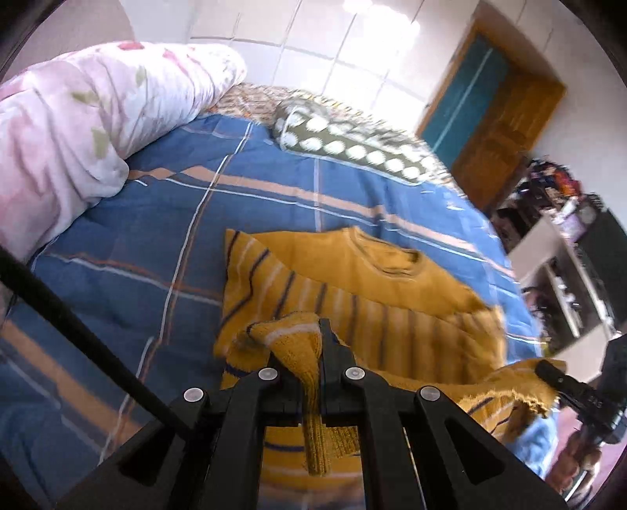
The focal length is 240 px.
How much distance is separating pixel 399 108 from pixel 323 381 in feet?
7.390

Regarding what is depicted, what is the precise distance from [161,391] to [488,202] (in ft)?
9.688

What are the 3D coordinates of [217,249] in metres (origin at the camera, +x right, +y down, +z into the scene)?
(-0.133, -0.021, 0.318)

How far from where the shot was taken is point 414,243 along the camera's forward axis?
47.2 centimetres

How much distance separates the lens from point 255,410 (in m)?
0.062

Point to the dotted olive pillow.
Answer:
(345,145)

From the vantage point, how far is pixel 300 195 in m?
0.452

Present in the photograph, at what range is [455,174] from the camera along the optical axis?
2722 millimetres

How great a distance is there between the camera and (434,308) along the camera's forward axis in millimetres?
316

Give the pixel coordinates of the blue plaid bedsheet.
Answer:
[156, 220]

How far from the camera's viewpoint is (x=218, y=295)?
27.7cm

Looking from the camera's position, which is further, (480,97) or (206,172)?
(480,97)

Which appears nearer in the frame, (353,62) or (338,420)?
(338,420)

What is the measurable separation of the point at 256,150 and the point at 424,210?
0.448m

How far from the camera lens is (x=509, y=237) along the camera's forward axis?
1697 millimetres

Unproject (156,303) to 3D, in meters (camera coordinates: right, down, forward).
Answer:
(-0.181, 0.045, 0.234)

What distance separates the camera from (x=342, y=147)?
19.91 inches

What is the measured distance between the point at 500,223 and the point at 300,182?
91.92 inches

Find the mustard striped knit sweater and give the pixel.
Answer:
(364, 283)

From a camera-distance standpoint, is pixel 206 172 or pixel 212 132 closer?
pixel 206 172

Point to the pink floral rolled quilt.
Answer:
[78, 130]
